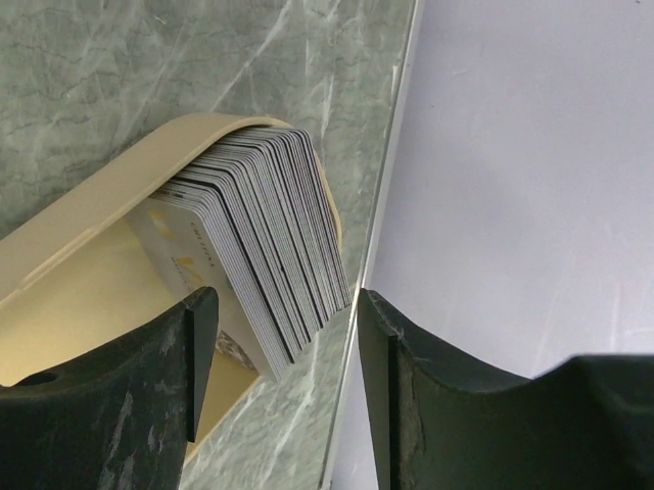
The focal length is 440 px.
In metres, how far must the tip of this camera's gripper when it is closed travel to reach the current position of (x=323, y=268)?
0.033

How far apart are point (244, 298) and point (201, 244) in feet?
0.081

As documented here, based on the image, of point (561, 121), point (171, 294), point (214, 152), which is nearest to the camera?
point (214, 152)

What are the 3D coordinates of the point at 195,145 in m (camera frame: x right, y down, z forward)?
(-0.042, -0.032, 0.139)

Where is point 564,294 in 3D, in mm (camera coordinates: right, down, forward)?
(146, 30, 280)

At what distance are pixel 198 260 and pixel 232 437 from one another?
15.2 centimetres

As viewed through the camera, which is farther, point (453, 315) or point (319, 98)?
point (453, 315)

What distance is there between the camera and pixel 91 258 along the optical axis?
0.521ft

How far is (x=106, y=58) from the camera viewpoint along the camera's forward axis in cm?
14.8

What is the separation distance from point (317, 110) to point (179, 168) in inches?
4.54

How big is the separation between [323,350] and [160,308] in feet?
0.463

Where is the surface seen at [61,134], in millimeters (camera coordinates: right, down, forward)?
(-90, -38, 144)

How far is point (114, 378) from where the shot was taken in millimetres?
72

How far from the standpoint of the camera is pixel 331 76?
0.761ft

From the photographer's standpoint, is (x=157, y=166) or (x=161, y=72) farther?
(x=161, y=72)

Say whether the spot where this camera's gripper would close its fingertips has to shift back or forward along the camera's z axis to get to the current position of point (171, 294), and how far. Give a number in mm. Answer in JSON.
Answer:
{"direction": "forward", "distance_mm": 37}

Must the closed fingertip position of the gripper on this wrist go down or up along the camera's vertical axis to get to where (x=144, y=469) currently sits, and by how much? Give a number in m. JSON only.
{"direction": "down", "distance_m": 0.023}

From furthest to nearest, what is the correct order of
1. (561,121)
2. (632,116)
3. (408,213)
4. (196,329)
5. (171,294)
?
(408,213)
(561,121)
(632,116)
(171,294)
(196,329)

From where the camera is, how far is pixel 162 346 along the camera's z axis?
9.1cm

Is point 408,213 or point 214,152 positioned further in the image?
point 408,213

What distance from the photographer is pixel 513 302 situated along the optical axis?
0.987 feet

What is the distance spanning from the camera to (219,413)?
18.0 centimetres

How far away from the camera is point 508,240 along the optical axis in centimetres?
29.9

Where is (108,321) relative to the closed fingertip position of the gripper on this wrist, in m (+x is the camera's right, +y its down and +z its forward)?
(-0.072, 0.012, 0.020)

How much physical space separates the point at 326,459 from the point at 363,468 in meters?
0.051

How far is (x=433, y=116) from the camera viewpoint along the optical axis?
12.76 inches

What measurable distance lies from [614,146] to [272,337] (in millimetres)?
223
